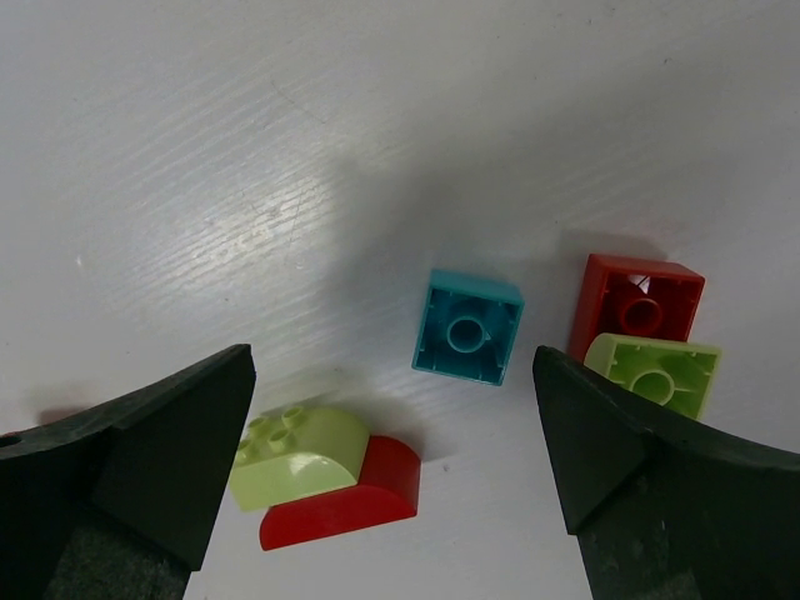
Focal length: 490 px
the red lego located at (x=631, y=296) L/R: right
